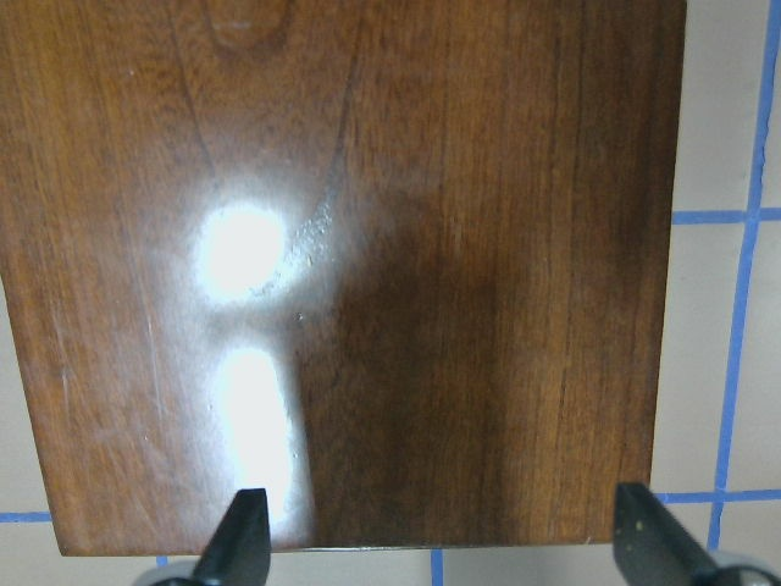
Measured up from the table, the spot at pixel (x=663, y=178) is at 0.0 inches.
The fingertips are 2.9 inches off the table.
